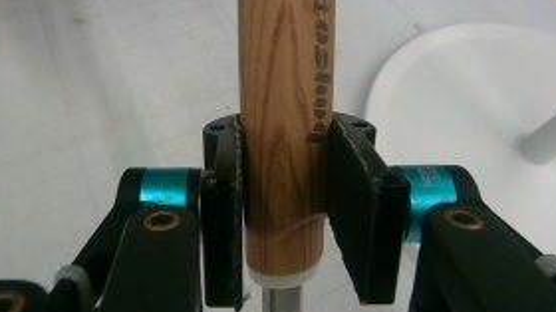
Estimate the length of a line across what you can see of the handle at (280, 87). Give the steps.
Actual size ≈ 2.0 cm
Edges: (241, 87), (332, 87)
Apparent size = 332 − 241 = 91 px
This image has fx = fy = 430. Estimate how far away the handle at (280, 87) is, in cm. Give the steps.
Depth = focal length × actual size / apparent size = 430 × 2.0 / 91 = 9.5 cm
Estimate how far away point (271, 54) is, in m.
0.090
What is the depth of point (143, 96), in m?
0.279
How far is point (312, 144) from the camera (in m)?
0.095
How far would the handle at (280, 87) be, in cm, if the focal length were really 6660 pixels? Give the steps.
Depth = focal length × actual size / apparent size = 6660 × 2.0 / 91 = 146.4 cm
